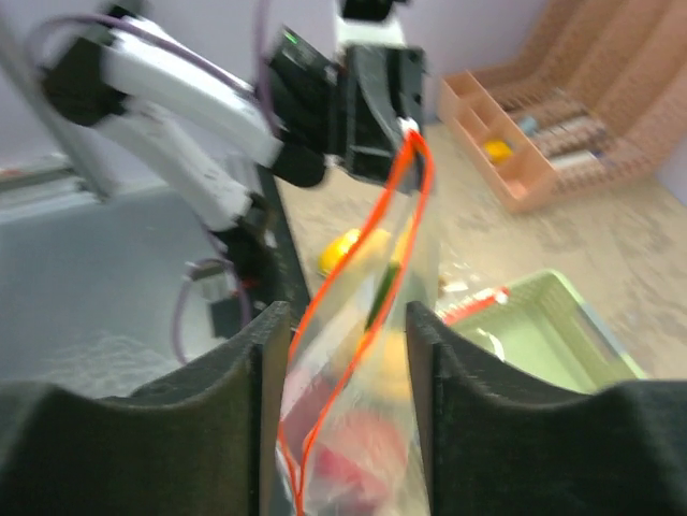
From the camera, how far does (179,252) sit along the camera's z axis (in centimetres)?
74.3

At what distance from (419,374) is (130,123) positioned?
46.7cm

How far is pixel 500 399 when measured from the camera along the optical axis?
0.06 meters

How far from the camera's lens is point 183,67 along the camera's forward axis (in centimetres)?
40.3

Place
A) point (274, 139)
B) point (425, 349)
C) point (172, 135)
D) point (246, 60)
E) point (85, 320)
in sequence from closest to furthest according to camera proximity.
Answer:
point (425, 349) < point (274, 139) < point (172, 135) < point (85, 320) < point (246, 60)

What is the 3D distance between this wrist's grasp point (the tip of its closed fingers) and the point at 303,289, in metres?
0.56

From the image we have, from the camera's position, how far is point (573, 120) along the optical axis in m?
0.84

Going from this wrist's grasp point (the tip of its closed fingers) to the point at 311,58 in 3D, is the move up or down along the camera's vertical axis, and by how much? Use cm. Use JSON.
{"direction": "up", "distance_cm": 20.0}

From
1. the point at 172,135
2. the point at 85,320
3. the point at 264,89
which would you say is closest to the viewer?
the point at 264,89

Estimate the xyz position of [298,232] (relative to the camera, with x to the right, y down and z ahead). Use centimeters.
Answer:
(-9.4, -5.6, 76.6)

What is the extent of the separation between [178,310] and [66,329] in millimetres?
181

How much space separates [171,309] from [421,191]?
537 millimetres

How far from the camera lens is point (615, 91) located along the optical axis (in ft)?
2.48

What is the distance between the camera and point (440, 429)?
0.300 feet

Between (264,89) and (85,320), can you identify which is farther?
(85,320)

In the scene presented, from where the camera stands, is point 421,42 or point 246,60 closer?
point 246,60

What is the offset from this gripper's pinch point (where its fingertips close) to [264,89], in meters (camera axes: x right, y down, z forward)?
(-0.079, -0.178, 0.242)

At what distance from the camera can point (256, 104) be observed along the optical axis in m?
0.42

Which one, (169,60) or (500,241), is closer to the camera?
(169,60)

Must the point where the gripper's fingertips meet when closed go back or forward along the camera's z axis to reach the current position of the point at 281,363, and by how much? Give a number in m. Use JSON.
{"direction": "back", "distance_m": 0.023}

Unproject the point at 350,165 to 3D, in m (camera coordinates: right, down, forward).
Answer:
(0.000, -0.078, 0.335)

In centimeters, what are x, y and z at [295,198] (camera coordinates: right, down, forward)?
(-10.6, -12.6, 81.4)

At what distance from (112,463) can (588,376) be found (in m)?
0.67

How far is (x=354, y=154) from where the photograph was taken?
13.00 inches

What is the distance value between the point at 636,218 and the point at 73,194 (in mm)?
1075

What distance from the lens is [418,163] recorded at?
285 mm
